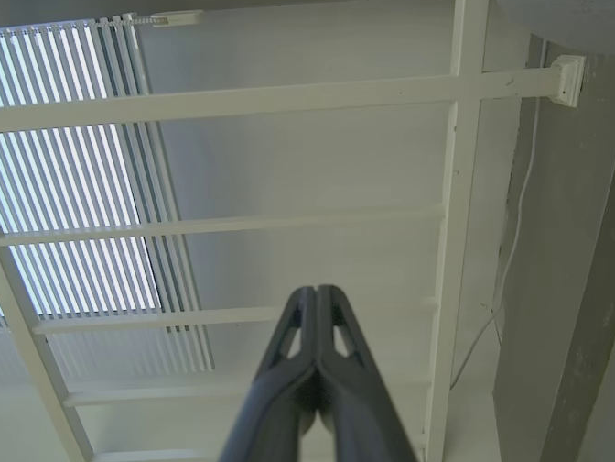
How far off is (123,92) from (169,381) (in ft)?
2.458

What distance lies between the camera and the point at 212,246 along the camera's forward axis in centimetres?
109.3

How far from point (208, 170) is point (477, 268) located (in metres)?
0.691

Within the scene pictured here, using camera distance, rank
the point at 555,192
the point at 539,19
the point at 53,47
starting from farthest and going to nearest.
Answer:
the point at 53,47, the point at 555,192, the point at 539,19

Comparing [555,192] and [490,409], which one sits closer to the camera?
[555,192]

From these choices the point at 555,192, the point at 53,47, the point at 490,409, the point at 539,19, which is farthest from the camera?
the point at 490,409

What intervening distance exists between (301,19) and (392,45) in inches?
7.46

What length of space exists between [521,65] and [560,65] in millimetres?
217

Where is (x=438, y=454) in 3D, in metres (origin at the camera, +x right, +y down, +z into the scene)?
(0.311, 0.528, 1.021)

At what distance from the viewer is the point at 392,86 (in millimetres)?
710

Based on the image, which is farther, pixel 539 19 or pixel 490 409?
pixel 490 409

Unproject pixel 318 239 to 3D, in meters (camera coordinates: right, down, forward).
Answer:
(0.026, 0.023, 1.085)

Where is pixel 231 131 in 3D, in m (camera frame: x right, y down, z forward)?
(-0.166, -0.214, 0.984)

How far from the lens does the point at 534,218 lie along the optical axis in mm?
856

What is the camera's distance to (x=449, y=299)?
85.8 cm

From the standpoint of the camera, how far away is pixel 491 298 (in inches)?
43.83

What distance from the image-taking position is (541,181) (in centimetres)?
82.5

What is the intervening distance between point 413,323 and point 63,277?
887mm

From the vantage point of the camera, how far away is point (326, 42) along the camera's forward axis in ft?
3.055

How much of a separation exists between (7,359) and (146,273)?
59.3cm

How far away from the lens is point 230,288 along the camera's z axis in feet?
3.743

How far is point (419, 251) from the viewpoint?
3.601ft

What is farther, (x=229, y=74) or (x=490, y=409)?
(x=490, y=409)
